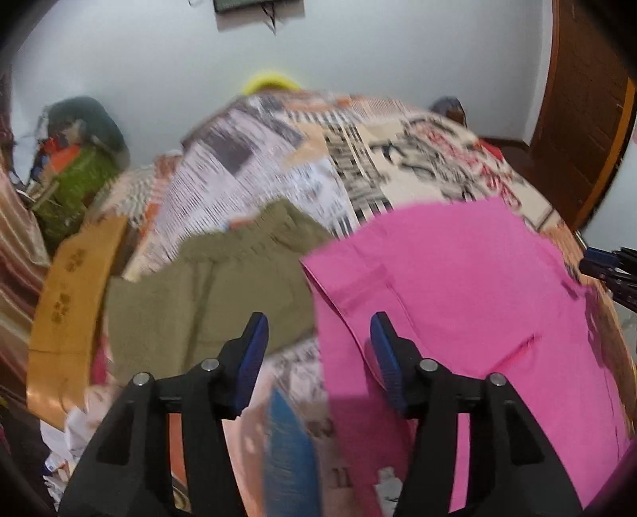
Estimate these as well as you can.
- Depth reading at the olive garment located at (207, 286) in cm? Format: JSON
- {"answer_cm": 27.1}
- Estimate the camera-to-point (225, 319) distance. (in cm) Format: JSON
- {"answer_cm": 24.9}
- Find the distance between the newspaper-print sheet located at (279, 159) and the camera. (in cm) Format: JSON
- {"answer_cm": 39.5}
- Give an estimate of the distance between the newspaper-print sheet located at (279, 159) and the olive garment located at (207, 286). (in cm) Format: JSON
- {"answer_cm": 24.7}
